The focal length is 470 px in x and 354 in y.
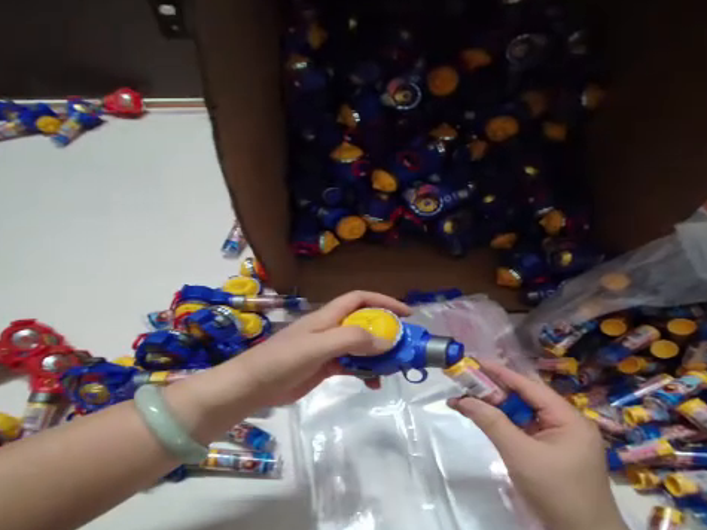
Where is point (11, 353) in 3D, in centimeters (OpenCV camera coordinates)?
(-35.9, 12.5, 48.4)

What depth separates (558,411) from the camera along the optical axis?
268 millimetres

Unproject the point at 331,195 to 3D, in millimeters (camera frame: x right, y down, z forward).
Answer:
(-26, -108, 590)

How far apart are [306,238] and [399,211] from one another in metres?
0.127

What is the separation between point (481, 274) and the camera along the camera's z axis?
60.7 cm

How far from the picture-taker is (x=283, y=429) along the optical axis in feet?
1.421

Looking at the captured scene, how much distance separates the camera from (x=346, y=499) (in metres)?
0.370

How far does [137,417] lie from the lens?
0.262 metres

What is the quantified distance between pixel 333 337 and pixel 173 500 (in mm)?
285

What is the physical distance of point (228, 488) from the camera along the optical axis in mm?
389

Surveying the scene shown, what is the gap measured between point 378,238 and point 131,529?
49.7 cm

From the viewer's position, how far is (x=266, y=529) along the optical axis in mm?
359

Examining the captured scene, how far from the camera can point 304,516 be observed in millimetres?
366

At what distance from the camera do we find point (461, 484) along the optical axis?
38.7 cm

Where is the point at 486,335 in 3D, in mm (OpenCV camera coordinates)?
(145, 103, 500)

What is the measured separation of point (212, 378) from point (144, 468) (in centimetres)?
7.5
